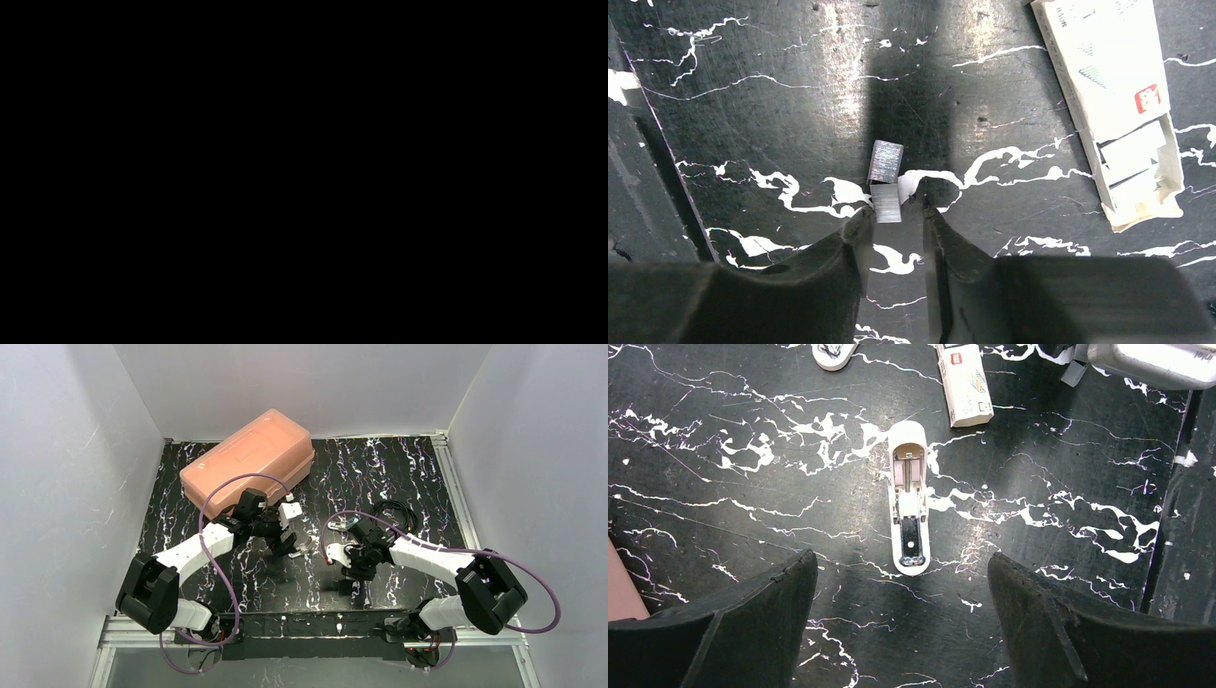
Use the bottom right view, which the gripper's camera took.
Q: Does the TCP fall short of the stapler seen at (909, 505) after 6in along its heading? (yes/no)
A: no
